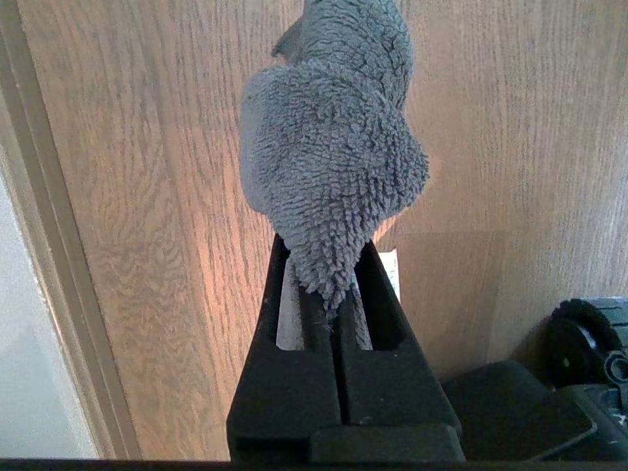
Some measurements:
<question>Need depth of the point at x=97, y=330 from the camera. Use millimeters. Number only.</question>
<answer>504</answer>
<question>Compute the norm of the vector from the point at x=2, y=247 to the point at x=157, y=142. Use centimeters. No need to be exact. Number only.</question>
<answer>18</answer>
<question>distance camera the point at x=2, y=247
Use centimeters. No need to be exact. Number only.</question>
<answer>37</answer>
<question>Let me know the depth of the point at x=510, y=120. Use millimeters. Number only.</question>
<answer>457</answer>
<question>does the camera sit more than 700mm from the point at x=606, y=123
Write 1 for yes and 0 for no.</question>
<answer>0</answer>
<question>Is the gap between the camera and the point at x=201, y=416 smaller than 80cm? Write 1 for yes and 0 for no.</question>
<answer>1</answer>
